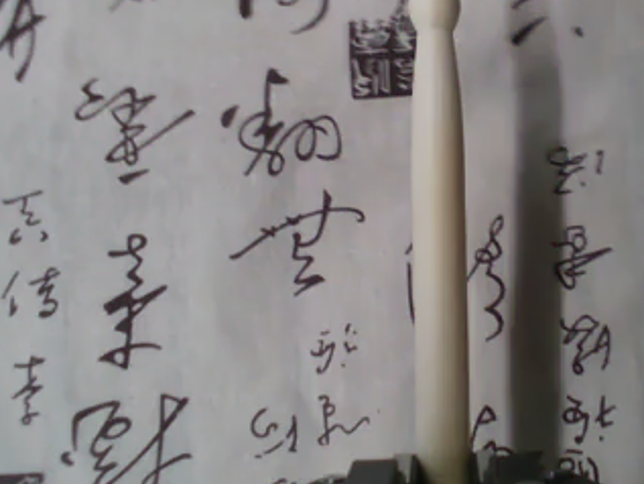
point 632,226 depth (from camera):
29.5 cm
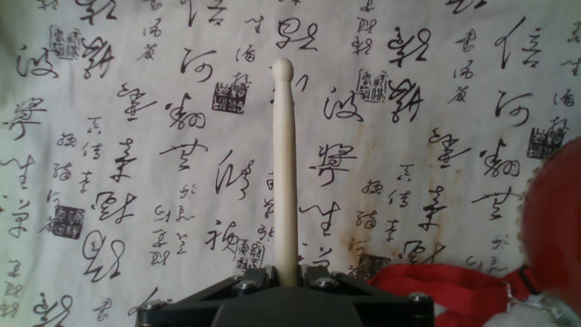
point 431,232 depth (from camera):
39.0 cm
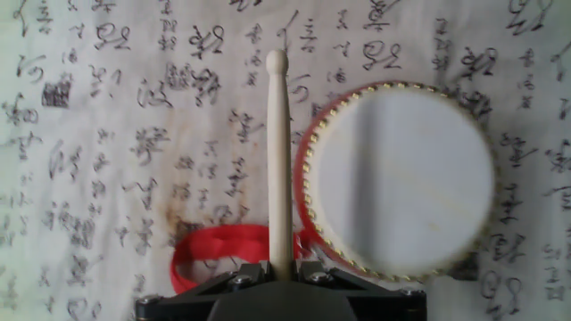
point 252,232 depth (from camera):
42.8 cm
